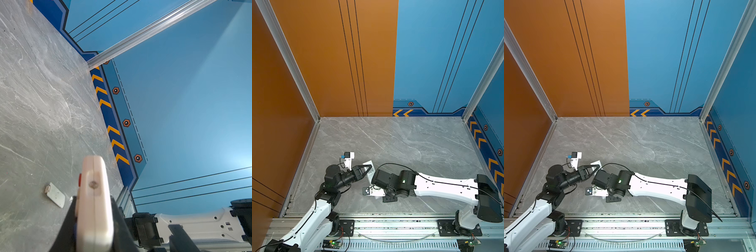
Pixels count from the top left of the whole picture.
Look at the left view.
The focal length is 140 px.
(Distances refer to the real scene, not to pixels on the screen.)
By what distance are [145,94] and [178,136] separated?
26.9 cm

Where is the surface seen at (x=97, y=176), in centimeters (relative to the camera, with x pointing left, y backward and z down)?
(1.6, -7.7, 2.6)

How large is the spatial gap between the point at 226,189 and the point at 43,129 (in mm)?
819

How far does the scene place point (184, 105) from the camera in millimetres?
804

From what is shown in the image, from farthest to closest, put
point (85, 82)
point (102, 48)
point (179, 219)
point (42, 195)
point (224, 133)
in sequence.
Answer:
point (102, 48)
point (224, 133)
point (85, 82)
point (179, 219)
point (42, 195)

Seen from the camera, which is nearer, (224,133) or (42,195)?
(42,195)

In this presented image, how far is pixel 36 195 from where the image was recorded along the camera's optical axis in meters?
0.227

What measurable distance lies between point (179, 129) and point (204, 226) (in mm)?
444

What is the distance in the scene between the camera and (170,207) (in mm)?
796

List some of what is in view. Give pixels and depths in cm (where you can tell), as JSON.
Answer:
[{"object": "remote control", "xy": [95, 174]}, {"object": "small white battery cover", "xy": [55, 194], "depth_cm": 26.4}]

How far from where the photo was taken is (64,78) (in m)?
0.473

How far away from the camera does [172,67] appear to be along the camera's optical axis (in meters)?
0.823

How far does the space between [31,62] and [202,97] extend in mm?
764

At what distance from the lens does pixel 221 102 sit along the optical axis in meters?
0.777

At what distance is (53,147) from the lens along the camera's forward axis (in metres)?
0.305

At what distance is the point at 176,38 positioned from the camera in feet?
2.703

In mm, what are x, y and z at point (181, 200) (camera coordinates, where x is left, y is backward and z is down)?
(-262, -788, 342)

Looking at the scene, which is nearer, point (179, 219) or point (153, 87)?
point (179, 219)
